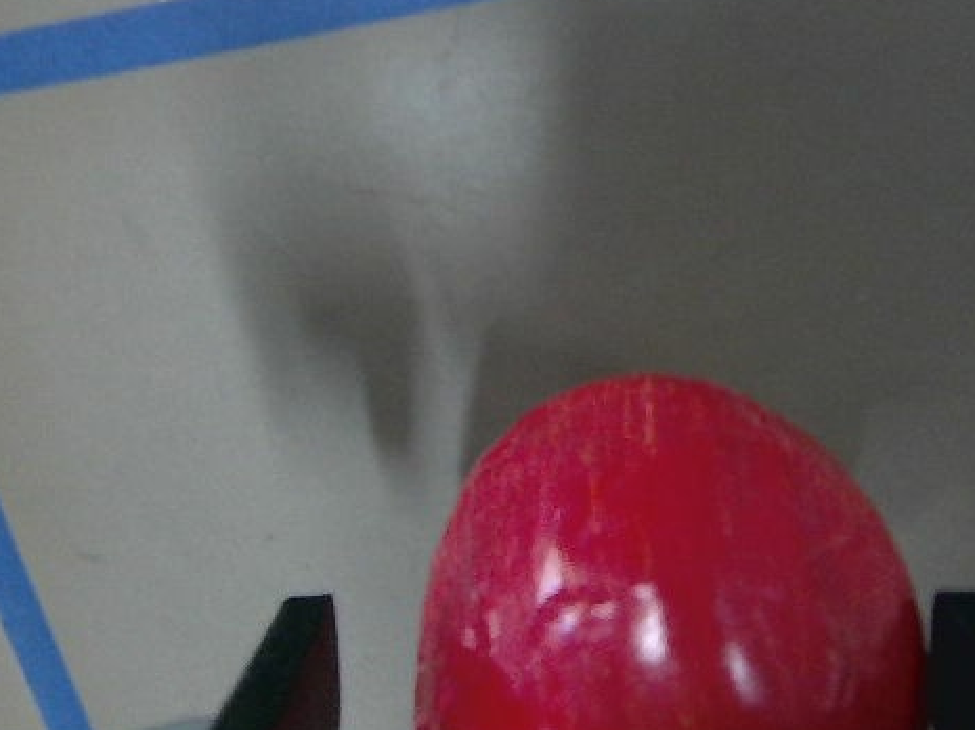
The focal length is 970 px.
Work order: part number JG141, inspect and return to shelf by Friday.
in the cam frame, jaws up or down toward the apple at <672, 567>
Camera frame says up.

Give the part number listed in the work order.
The part number is JG141.

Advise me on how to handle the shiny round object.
Grip it gently around its sides with light, even pressure, since its smooth surface could slip or bruise.

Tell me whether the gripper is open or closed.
The gripper is open, with its two fingers spread wide apart.

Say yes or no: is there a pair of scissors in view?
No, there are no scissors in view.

